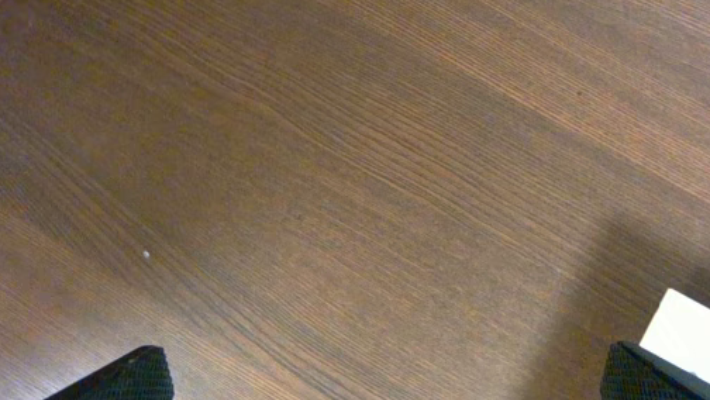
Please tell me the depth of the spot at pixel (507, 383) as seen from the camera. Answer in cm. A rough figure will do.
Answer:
about 33 cm
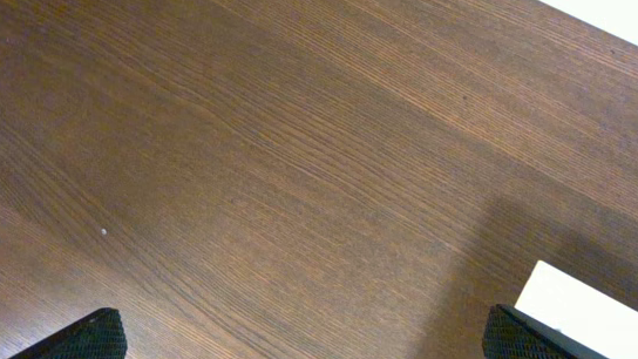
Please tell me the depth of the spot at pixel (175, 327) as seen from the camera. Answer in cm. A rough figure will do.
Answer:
about 34 cm
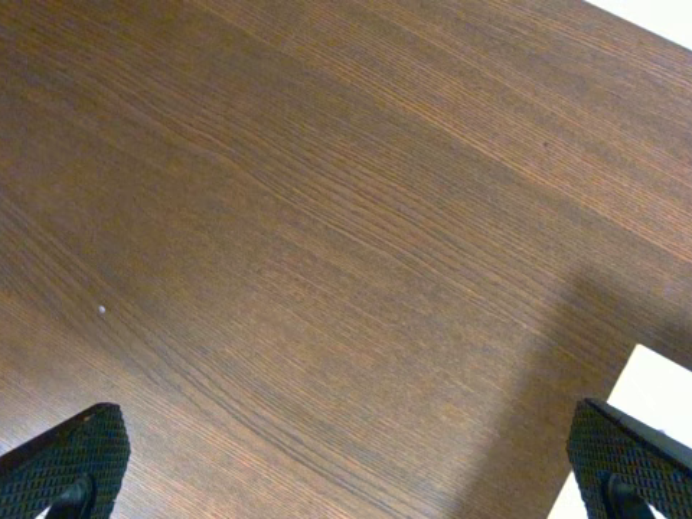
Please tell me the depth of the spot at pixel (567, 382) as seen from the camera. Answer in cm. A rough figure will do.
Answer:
about 33 cm
